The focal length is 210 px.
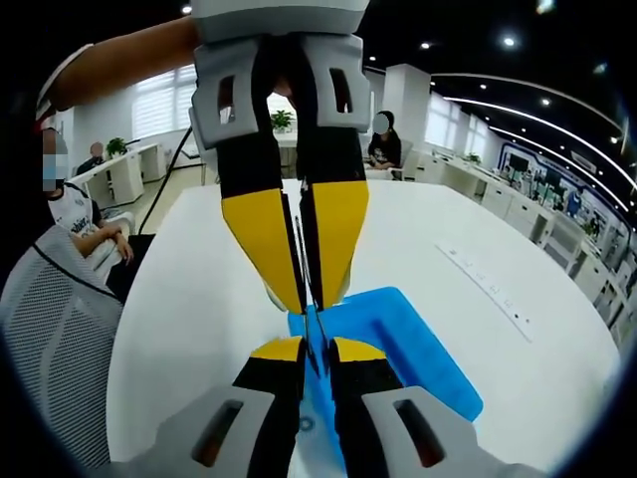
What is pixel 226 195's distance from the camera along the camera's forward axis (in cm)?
6.4

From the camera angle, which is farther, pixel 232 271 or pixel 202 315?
pixel 232 271

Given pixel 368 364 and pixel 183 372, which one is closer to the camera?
pixel 368 364

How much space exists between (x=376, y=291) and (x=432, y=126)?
534.0 cm

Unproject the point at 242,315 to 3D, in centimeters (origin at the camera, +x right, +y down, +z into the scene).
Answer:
(-9.2, 8.4, 22.5)

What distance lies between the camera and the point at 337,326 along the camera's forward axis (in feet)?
0.691

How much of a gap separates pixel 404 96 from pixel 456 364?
4442 mm

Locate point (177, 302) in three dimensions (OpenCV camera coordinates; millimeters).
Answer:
(-186, 76, 220)

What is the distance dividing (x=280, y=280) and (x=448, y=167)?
3.185 m

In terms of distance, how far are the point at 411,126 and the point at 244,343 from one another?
4600 mm

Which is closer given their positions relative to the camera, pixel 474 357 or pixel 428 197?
pixel 474 357

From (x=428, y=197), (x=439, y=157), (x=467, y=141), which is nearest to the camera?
(x=428, y=197)

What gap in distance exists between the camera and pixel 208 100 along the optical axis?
6.0 centimetres

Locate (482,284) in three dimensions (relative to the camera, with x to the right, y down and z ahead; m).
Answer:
(0.302, 0.076, 0.304)

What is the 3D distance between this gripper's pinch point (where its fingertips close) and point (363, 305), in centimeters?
9.4

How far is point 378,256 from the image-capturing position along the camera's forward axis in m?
0.354

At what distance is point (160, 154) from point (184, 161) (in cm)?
63.7

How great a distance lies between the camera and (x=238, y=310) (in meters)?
0.231

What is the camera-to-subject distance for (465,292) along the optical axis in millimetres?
288

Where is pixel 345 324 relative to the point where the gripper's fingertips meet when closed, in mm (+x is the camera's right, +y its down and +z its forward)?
(23, 25, 89)

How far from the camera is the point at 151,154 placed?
2669 millimetres

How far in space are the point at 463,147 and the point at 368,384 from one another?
6.418m

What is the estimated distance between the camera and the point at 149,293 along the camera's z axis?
8.62 inches

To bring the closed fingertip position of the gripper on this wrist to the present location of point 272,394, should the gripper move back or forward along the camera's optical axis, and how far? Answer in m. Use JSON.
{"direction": "back", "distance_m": 0.070}

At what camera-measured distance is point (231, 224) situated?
2.56 inches

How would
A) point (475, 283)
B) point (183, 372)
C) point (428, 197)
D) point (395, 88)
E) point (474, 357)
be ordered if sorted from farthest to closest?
point (395, 88) > point (428, 197) > point (475, 283) > point (474, 357) > point (183, 372)

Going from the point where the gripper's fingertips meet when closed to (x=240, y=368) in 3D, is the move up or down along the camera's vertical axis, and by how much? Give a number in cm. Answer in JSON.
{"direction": "down", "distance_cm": 6.1}
